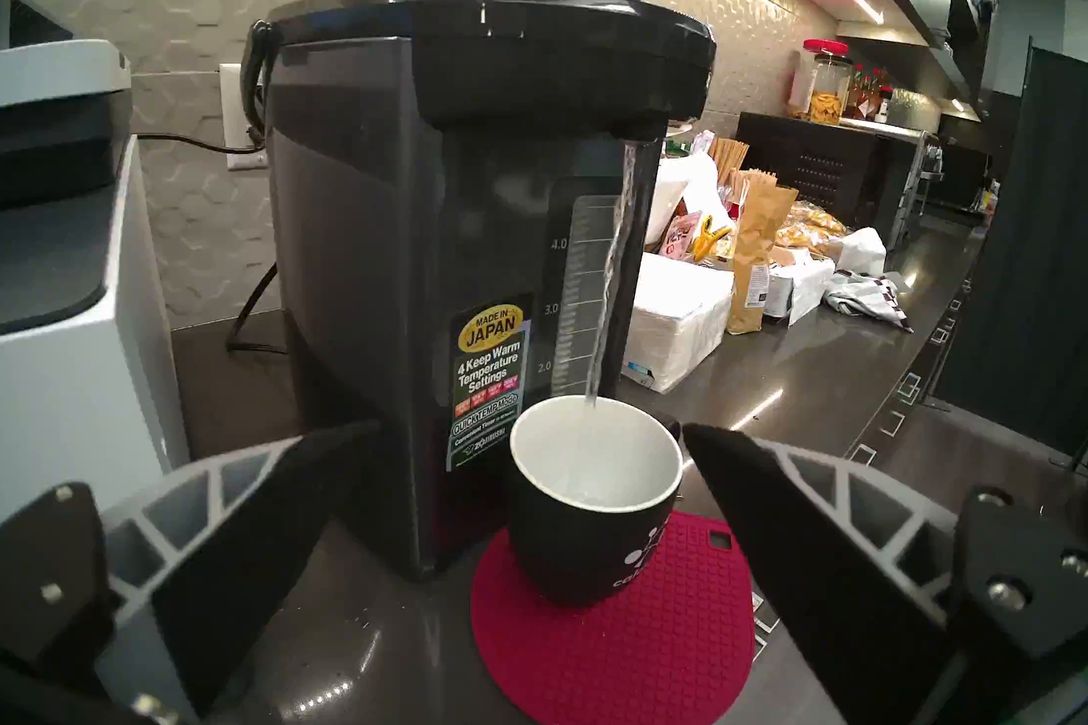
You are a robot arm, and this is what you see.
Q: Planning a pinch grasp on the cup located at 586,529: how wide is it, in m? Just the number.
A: 0.084
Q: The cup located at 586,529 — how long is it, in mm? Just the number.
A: 119
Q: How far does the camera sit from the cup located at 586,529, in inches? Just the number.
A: 8.9
